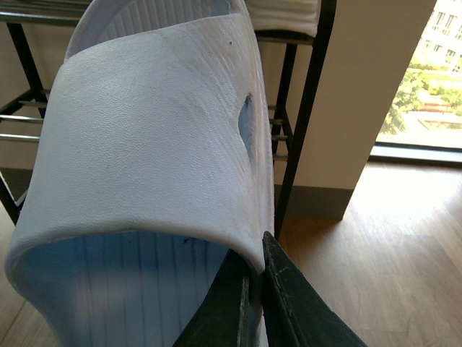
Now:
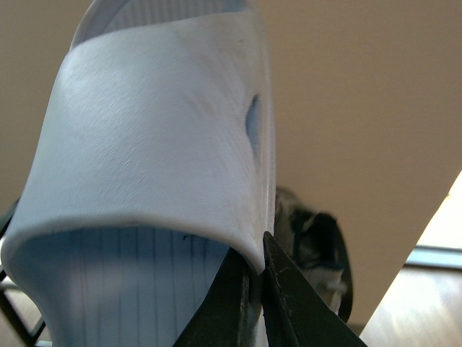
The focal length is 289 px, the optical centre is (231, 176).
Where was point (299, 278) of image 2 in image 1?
on the gripper
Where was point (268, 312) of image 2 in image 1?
on the gripper
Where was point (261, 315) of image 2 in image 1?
moved
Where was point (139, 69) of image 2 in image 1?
moved
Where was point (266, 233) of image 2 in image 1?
on the gripper
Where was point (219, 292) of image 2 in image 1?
on the gripper
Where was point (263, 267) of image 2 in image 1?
on the gripper
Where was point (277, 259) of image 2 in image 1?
on the gripper
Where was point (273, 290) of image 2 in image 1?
on the gripper
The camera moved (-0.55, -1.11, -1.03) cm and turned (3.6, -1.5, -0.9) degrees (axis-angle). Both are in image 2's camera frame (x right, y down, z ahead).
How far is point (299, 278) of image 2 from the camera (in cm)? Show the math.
Match in image 1: it moves with the camera, so can't triangulate
Estimated depth: about 7.4 cm
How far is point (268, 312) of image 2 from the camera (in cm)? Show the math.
Match in image 1: it moves with the camera, so can't triangulate
Estimated depth: about 8.0 cm
